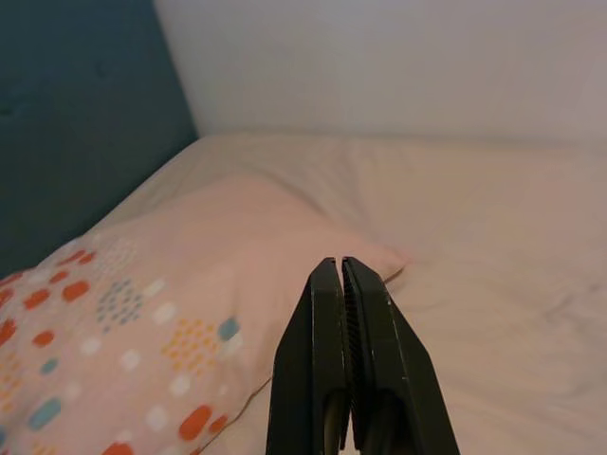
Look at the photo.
What's the additional depth of point column 532, row 352 compared with point column 572, row 416? I need it in cm.
=> 6.1 centimetres
Point column 288, row 238 — depth? I need it in cm.
=> 48.2 centimetres
I need to know which is nearer the camera, point column 388, row 96 or point column 176, row 242.
=> point column 176, row 242
What is the distance between the camera and point column 240, row 24? I need it in cm.
=> 85.7 centimetres
Estimate the camera's range to point column 378, row 235. I need it in cm.
=> 64.7 centimetres
